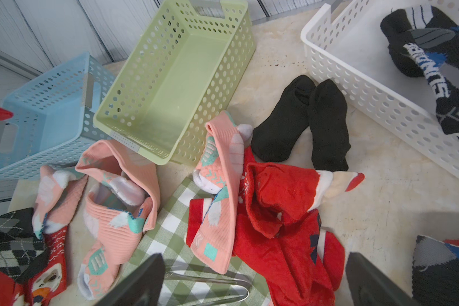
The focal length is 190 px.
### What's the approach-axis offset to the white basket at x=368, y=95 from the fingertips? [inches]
about 7.3 inches

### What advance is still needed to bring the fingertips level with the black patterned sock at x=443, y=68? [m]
about 0.146 metres

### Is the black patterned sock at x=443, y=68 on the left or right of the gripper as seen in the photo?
right

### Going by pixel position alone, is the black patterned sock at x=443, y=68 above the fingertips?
yes

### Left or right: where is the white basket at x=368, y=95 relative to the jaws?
right

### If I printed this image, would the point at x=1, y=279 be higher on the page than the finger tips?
no

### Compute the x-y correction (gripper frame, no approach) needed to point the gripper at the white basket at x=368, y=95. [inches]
5.7 inches right, then 1.6 inches up

